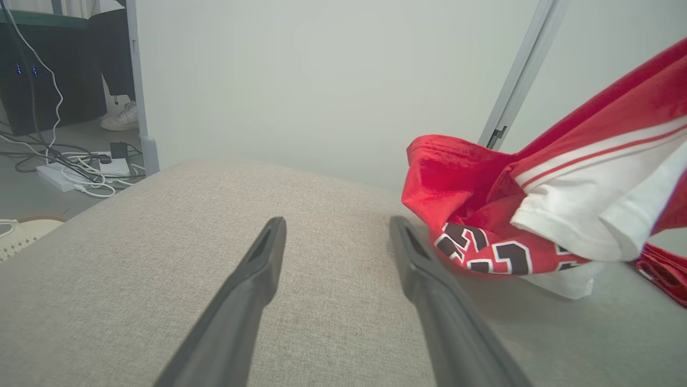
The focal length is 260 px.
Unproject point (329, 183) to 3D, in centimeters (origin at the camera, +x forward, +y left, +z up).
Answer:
(47.9, 2.4, 0.8)

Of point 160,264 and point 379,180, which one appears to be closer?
point 160,264

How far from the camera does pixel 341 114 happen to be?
727 millimetres

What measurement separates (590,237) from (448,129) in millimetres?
582

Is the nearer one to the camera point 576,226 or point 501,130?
point 576,226

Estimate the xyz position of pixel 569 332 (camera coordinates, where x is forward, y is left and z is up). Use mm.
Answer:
(260, -232, -148)

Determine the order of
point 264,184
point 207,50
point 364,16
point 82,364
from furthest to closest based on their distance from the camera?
1. point 207,50
2. point 364,16
3. point 264,184
4. point 82,364

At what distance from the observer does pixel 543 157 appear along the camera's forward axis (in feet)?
0.75

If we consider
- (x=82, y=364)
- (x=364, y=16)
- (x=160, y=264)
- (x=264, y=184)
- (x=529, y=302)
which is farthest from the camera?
(x=364, y=16)

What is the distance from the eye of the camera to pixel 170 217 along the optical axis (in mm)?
307

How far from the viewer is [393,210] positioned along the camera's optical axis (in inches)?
16.71

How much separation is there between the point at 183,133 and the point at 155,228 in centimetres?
60.8

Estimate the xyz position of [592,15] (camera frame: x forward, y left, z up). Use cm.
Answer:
(58.4, -59.1, 40.9)

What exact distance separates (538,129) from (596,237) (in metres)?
0.67

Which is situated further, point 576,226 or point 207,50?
point 207,50

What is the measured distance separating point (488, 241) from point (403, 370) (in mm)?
129

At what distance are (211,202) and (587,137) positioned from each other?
0.40m

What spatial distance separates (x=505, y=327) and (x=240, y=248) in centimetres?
27.4

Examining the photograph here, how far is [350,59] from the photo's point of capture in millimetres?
664

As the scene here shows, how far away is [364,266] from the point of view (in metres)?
0.28

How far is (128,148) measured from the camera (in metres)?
1.30

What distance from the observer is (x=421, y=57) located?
2.136 ft

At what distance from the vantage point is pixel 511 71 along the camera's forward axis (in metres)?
0.65
